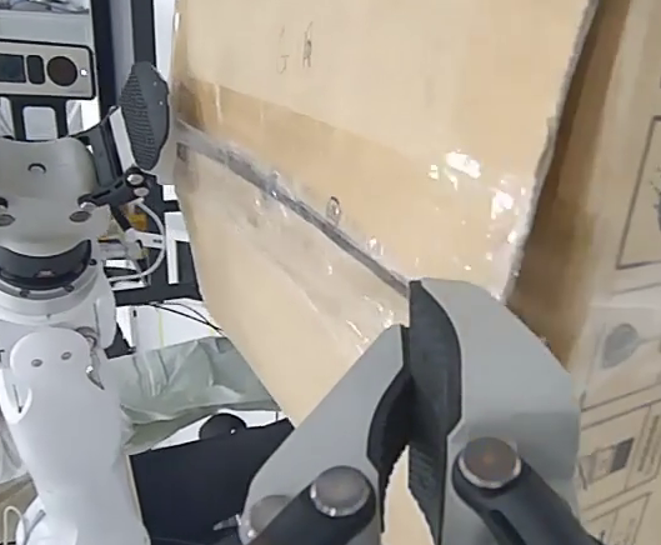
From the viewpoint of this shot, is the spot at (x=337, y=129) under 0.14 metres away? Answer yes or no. no
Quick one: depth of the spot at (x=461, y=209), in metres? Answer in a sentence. The spot at (x=461, y=209) is at a depth of 0.143 metres.
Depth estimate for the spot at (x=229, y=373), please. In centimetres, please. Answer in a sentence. From the lens, the spot at (x=229, y=373) is about 156.0 centimetres away.
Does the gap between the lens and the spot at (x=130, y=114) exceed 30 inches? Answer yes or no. no
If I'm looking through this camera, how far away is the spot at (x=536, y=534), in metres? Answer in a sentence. Measured from the camera, the spot at (x=536, y=534) is 0.068 metres away.
